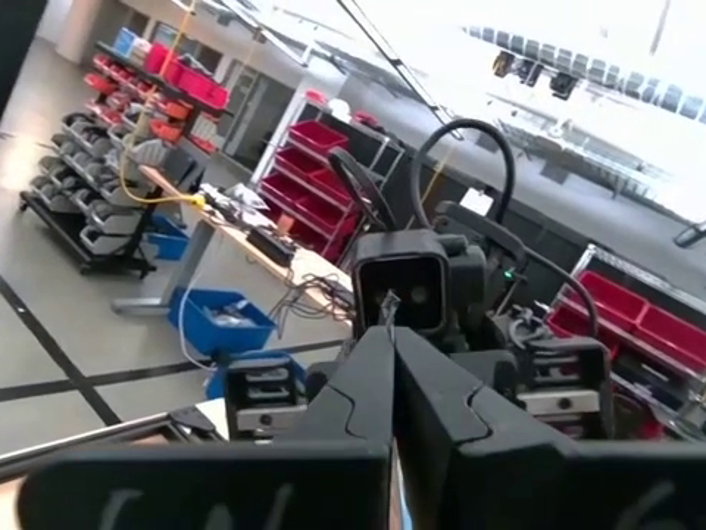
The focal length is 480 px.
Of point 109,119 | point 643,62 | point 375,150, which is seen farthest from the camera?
point 375,150

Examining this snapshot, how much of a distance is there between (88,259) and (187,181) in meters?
0.856

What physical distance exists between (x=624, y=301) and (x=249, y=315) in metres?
3.007

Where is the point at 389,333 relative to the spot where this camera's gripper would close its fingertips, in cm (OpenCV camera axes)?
(-0.1, -0.6, -0.9)

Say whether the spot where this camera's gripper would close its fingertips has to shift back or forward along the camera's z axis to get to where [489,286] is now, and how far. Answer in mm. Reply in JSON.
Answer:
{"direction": "forward", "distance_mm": 194}

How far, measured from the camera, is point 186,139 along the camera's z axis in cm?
274.8

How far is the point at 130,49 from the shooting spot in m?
2.830

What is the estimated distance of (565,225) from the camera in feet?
14.838

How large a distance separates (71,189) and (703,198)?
4.734 metres

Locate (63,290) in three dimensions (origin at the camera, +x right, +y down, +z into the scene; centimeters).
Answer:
(-158.2, 14.1, 256.9)

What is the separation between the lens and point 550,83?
13.923 ft

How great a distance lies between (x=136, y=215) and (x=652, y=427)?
3688 millimetres

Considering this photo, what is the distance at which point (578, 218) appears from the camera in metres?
4.536

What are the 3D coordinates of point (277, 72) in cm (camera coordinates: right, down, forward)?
(-86.6, -218.5, 541.9)

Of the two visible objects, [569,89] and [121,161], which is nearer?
[121,161]

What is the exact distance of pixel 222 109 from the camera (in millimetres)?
2905

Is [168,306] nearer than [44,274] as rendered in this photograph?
No

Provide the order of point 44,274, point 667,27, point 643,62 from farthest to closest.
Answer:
point 643,62 > point 667,27 > point 44,274

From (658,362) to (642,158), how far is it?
1.740 metres

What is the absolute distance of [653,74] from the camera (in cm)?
335.4

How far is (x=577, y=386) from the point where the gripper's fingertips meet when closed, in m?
0.161

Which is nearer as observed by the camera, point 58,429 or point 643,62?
point 58,429

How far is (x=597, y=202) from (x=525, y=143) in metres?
0.898

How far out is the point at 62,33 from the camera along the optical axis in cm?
514.1

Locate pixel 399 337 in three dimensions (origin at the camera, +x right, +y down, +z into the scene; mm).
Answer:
(10, 15, 99)

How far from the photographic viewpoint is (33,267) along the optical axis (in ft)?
8.597

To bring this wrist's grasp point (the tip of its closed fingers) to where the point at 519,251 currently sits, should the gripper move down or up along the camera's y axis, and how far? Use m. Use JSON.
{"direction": "up", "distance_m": 0.029}
